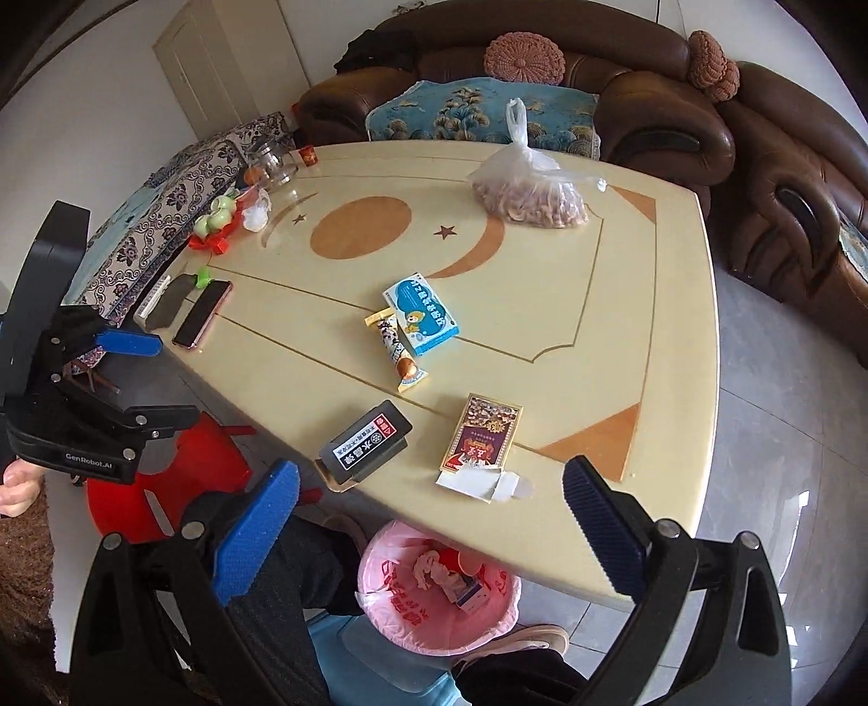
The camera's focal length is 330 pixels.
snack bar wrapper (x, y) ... (399, 355)
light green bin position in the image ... not in the image
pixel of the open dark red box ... (483, 443)
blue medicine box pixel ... (421, 314)
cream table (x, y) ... (624, 336)
